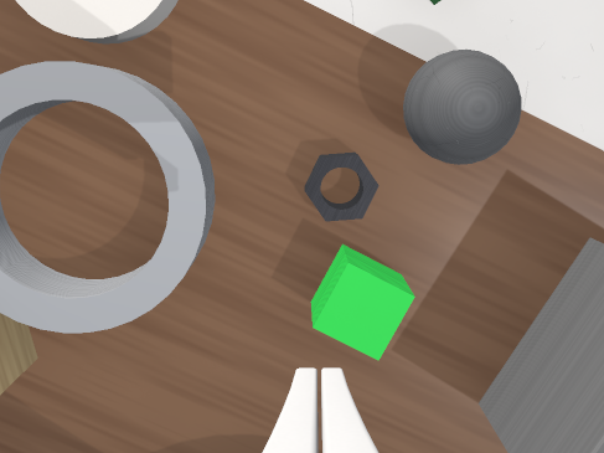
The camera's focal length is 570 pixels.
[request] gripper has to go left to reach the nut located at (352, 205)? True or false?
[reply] False.
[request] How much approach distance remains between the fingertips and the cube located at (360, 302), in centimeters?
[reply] About 8.2 centimeters.
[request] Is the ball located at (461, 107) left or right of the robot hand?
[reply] Right.
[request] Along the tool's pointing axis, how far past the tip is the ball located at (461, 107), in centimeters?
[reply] About 6.8 centimeters.
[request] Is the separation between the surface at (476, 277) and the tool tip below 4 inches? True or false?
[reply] False.
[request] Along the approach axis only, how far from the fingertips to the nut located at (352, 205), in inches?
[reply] About 3.9 inches.
